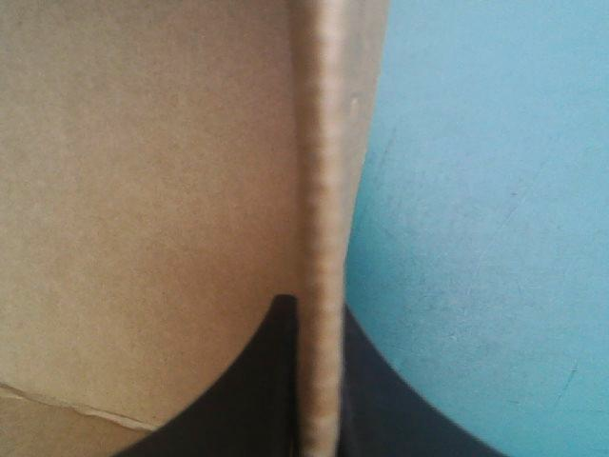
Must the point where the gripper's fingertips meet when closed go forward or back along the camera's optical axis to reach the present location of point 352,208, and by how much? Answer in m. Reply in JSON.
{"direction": "forward", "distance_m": 0.162}

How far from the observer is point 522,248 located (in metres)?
0.275

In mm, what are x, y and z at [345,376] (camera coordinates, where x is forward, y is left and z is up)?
(83, -7, -30)

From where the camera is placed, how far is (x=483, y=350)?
274mm

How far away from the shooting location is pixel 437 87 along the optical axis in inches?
11.18

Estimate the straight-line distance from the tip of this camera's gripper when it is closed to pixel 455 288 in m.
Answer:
0.179

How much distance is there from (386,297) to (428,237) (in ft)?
0.143

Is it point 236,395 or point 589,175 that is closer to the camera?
point 236,395

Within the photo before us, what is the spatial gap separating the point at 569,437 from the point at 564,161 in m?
0.157

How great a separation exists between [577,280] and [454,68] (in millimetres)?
142

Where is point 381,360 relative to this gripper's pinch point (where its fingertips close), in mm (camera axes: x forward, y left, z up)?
(-35, -13, 4)

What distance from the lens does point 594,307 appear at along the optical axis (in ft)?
0.880

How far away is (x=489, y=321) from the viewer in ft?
0.901

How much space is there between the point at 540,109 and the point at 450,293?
4.70 inches

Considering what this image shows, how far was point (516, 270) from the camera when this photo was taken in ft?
0.900

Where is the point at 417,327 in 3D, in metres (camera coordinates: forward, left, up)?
(0.278, -0.067, -0.071)

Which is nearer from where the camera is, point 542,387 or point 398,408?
point 398,408

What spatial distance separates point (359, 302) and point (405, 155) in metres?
0.093

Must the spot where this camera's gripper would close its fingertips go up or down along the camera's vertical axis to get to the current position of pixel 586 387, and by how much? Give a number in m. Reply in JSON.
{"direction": "down", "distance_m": 0.070}

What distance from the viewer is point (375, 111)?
28.6 centimetres

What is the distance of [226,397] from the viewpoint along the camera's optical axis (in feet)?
0.244

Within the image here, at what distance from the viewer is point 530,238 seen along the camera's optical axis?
27.4 centimetres

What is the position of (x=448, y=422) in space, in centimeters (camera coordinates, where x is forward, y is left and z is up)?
(6.8, -2.1, -3.1)

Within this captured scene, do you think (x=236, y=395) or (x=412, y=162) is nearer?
(x=236, y=395)
